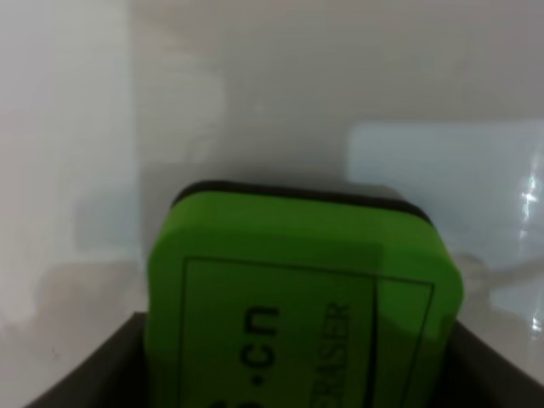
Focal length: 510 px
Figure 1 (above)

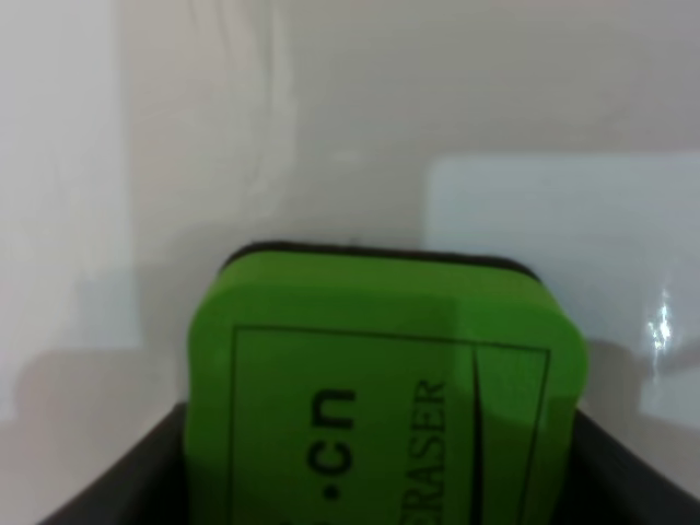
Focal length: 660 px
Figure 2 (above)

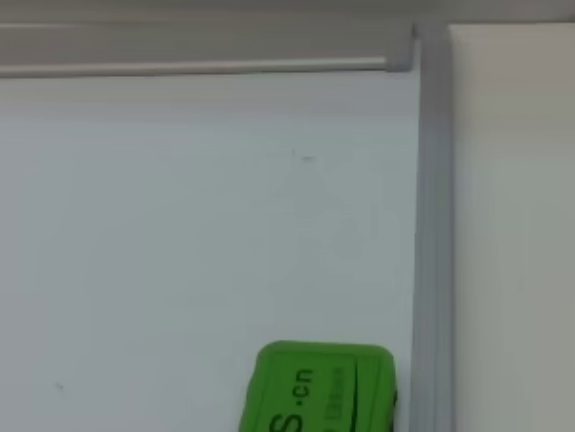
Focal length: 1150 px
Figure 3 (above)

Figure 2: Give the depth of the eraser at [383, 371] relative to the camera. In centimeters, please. Around 9.4cm.
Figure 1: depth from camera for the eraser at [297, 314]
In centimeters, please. Around 9.7cm.
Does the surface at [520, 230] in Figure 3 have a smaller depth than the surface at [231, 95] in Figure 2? No.
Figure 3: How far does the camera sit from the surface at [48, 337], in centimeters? Around 52.2cm.
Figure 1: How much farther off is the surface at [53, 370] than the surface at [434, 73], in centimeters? Around 2.3cm.
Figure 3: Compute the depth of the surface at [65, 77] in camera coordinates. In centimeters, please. Around 66.9cm.
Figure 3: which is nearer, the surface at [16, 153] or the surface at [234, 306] The surface at [234, 306].
